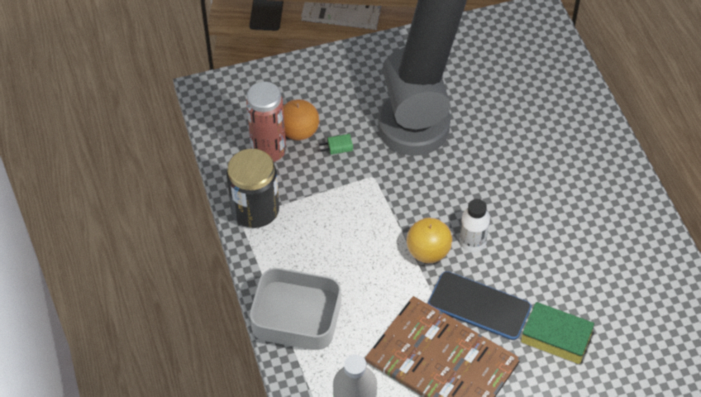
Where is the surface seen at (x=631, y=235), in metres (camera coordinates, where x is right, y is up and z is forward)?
(0.461, -0.060, 2.162)

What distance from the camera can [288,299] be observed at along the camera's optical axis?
6.852ft

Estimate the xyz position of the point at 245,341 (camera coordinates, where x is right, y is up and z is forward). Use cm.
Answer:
(-24.0, -32.6, 299.1)

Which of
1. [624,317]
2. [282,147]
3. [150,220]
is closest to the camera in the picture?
[624,317]

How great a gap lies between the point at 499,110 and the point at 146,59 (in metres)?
1.435

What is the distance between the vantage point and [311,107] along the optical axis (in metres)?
2.247

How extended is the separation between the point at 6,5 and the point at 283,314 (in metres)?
1.886

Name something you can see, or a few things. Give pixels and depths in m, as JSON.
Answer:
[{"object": "book", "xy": [441, 355], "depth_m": 2.020}, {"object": "jar", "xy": [253, 188], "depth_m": 2.080}]

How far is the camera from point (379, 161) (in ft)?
7.390

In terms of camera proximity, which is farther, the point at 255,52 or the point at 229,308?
the point at 255,52

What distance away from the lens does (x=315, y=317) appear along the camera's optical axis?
207.0 centimetres

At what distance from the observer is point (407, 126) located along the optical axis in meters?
2.200

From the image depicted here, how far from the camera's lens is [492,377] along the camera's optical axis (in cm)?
199.7

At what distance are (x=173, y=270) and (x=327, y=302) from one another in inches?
42.77

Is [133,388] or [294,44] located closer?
[133,388]

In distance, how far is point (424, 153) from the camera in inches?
88.71

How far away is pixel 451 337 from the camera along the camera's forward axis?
2038mm

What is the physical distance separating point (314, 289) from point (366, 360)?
154mm
